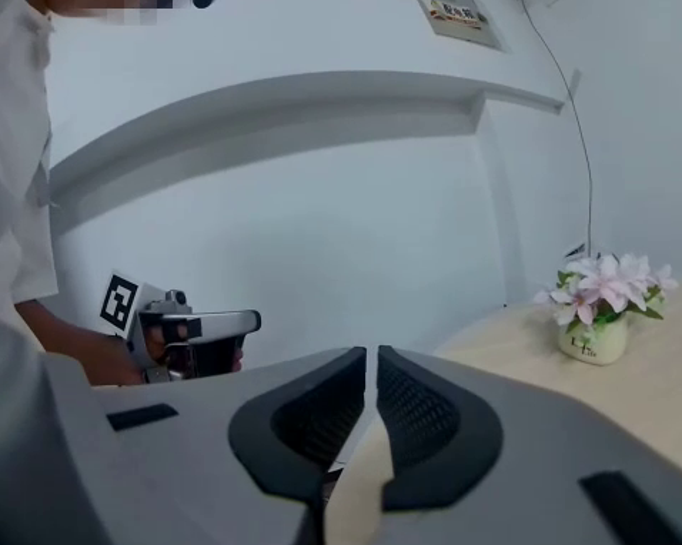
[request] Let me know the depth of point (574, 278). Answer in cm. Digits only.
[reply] 20.6
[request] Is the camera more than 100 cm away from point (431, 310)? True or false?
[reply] False.
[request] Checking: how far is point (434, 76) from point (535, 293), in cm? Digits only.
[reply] 92.7
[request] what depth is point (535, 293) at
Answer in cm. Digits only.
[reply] 69.0
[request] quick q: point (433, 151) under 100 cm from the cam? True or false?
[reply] True.
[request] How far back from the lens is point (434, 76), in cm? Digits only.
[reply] 46.9
